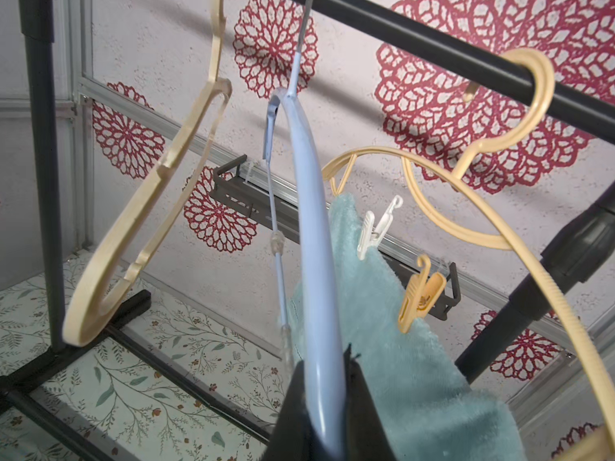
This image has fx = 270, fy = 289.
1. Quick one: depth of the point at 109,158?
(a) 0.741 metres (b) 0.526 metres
(a) 0.741 metres
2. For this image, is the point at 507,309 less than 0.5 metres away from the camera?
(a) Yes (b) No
(a) Yes
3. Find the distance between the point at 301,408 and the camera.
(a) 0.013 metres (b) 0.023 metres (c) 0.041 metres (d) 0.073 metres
(d) 0.073 metres
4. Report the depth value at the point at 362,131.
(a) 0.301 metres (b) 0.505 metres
(b) 0.505 metres
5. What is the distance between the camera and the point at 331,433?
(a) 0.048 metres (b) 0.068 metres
(b) 0.068 metres
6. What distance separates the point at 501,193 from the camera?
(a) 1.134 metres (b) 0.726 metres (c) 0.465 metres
(c) 0.465 metres
